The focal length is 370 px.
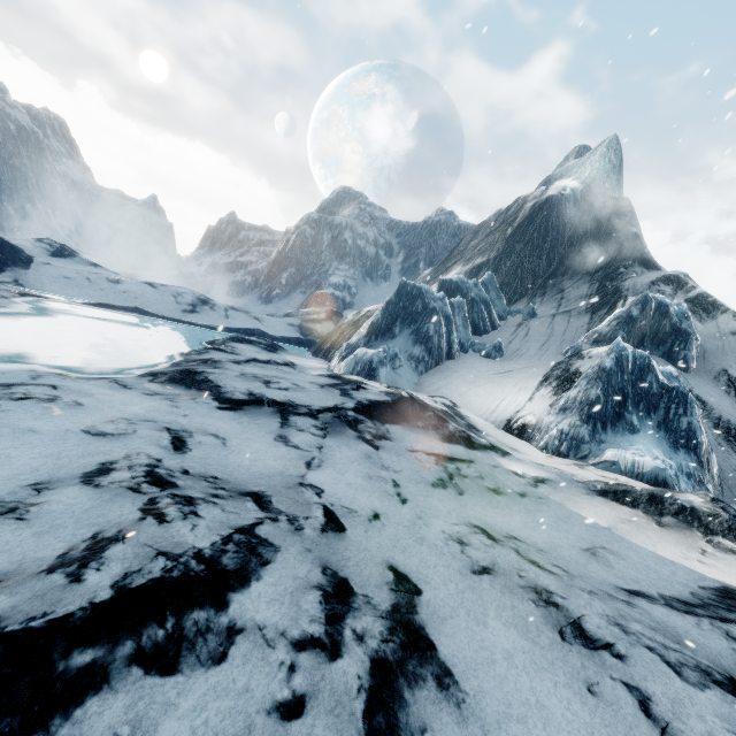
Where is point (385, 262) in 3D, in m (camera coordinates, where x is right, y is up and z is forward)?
(3.43, 20.25, 70.81)

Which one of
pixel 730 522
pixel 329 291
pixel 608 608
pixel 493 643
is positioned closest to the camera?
pixel 493 643

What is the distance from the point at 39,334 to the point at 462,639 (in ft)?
66.6

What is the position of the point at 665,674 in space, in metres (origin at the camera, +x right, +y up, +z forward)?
(3.58, -3.69, 4.43)

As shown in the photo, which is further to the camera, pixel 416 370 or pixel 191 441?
pixel 416 370

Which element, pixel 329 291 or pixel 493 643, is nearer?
pixel 493 643

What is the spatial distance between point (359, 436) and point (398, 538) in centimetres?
437

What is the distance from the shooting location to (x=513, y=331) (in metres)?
31.6

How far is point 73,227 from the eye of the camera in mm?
72812

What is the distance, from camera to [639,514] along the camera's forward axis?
9.70 metres

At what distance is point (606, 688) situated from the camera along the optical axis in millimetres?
4160

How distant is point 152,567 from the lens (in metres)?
3.60

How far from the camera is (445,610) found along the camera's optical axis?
481cm

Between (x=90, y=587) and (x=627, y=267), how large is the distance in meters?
42.5

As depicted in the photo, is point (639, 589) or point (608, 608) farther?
point (639, 589)

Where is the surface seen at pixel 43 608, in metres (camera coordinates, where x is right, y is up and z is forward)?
(-2.61, -1.94, 2.96)

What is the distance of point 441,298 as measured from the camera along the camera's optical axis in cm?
2805

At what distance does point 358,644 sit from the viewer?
3670 mm

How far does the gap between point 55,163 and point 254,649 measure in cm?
10931

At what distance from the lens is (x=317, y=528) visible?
5449 millimetres

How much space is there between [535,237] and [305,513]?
138 feet

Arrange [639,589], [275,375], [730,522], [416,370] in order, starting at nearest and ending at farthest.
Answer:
[639,589] → [730,522] → [275,375] → [416,370]

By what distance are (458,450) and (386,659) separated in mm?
8217
